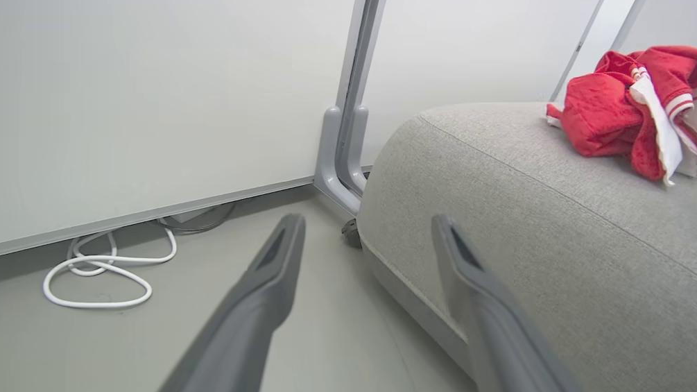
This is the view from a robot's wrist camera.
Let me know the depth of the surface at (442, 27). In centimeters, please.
about 77.5 cm
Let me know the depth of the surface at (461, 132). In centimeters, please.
about 42.5 cm
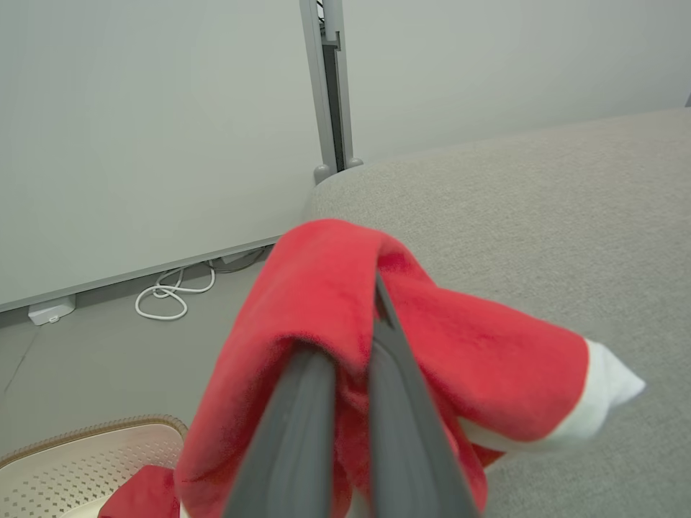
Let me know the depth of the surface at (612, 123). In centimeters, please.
about 55.8 cm
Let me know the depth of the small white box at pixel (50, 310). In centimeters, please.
about 83.9 cm
